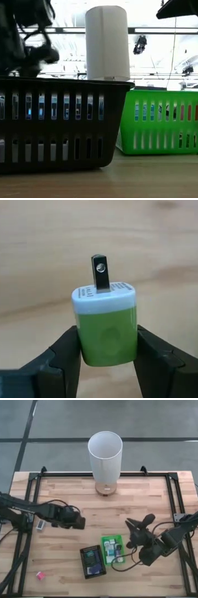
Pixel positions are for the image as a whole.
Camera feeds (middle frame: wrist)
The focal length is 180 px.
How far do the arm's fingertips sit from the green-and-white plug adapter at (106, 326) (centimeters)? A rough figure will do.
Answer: 3 cm.
